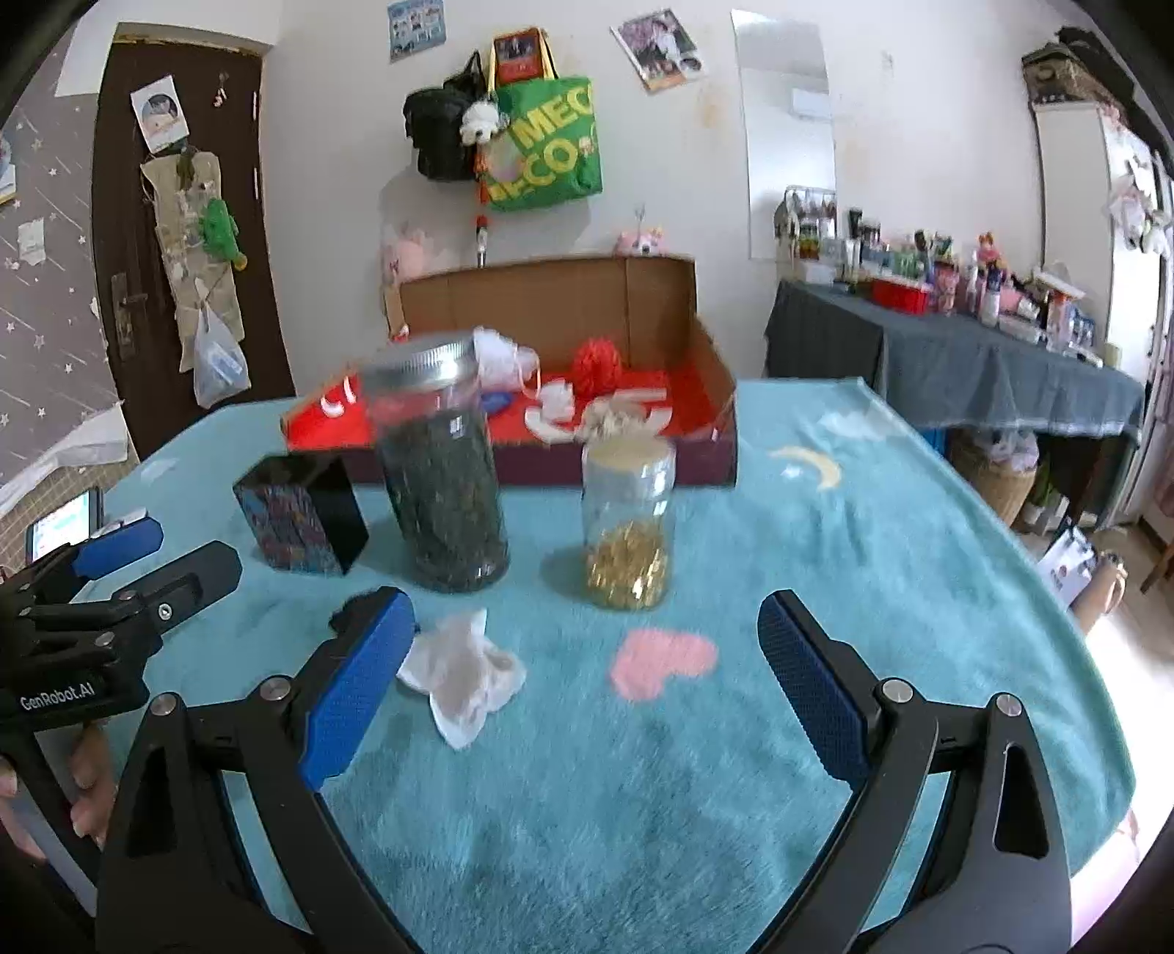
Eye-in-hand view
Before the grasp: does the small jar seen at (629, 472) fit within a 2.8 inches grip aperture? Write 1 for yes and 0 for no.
1
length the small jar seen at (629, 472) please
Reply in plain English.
I'd say 3.3 inches.
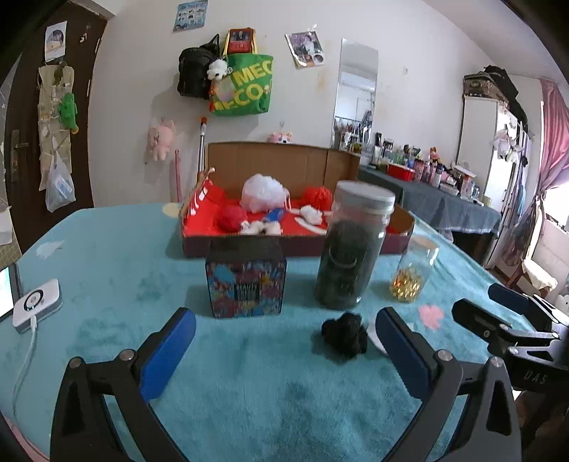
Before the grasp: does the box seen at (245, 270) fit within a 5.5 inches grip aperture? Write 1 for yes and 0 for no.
1
